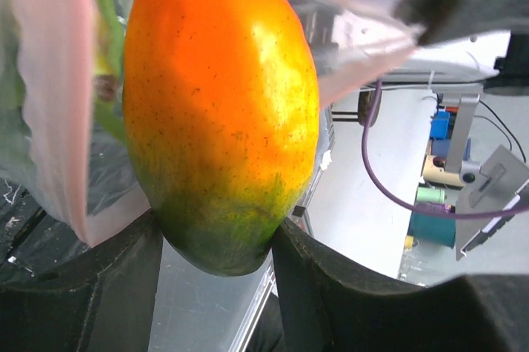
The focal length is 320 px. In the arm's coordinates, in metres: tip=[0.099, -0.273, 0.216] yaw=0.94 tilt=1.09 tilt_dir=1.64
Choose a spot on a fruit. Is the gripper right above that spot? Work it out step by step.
Fruit: pixel (221, 96)
Going straight down, the gripper lands at: (11, 161)
Error right in the picture ~ -0.044 m (as if seen from straight overhead; perspective puts the point's pixel right of the landing spot)
Error up in the picture ~ 0.055 m
Picture right, in the arm's axes = (cos(yaw), sin(yaw)) = (cos(0.94), sin(0.94)) = (0.590, 0.808)
Picture up, in the arm's axes = (-sin(yaw), cos(yaw)) = (-0.808, 0.590)
Move = error right * picture right + error up * picture up = -0.044 * (0.590, 0.808) + 0.055 * (-0.808, 0.590) = (-0.070, -0.003) m
New position = tip + move = (0.099, -0.273) + (-0.070, -0.003) = (0.029, -0.276) m
Length of the move = sqrt((-0.070)**2 + (-0.003)**2) = 0.070 m
Lined up (within 0.02 m)? 0.070 >= 0.02, so no
